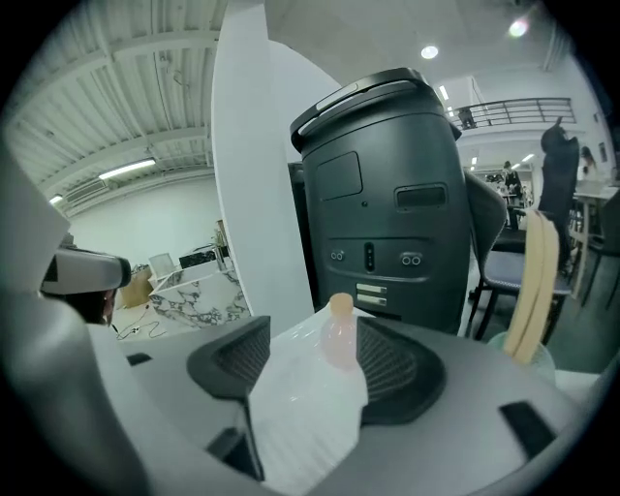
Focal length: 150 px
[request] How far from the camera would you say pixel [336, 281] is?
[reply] That's 505 mm.
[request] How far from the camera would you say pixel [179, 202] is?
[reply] That's 2440 mm.
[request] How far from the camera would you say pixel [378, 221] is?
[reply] That's 365 mm.
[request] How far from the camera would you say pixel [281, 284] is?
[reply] That's 496 mm.
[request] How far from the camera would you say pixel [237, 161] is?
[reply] That's 381 mm.
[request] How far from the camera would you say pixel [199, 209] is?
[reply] That's 2676 mm.
